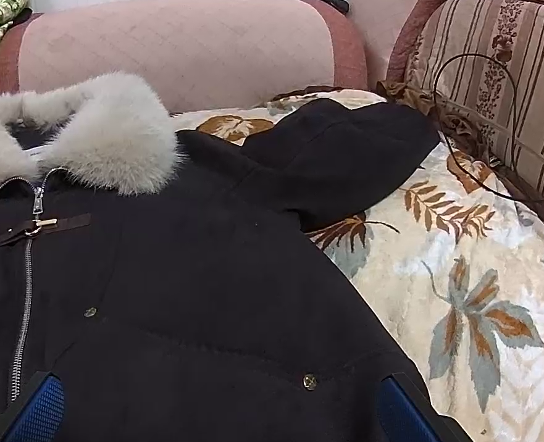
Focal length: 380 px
Query: Would the zipper at x=24, y=308 be more than 4 in from the camera in this shot?
Result: yes
Query: Which object, the coat at x=166, y=308 or the spot at pixel x=456, y=86, has more distance to the camera?
Result: It's the spot at pixel x=456, y=86.
Query: The spot at pixel x=435, y=12 is further than the spot at pixel x=315, y=307 by how much?
Result: Depth difference is 17.5 in.
Query: i need the depth for the spot at pixel x=207, y=379
Result: Somewhere near 7.4 in.
Query: The spot at pixel x=520, y=326 is how far from the camera?
Result: It's about 11.2 in away.
